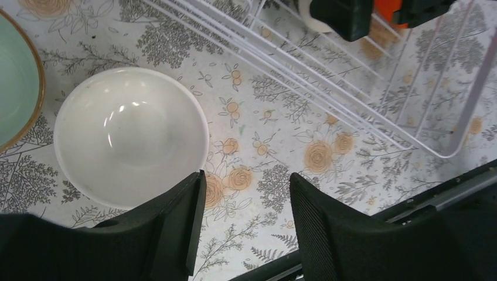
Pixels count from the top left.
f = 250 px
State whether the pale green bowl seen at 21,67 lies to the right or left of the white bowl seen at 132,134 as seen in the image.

left

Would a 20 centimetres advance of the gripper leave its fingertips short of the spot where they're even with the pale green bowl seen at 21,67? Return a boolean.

false

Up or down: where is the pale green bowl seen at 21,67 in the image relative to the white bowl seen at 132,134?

up

